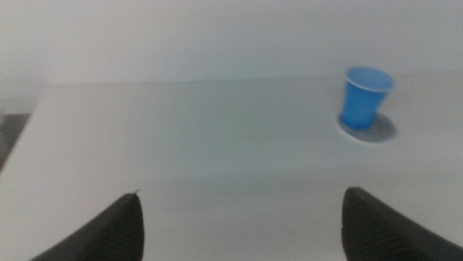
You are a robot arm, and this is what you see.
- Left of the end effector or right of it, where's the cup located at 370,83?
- The cup located at 370,83? right.
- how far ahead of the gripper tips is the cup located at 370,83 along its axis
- 0.377 m from the fingertips.
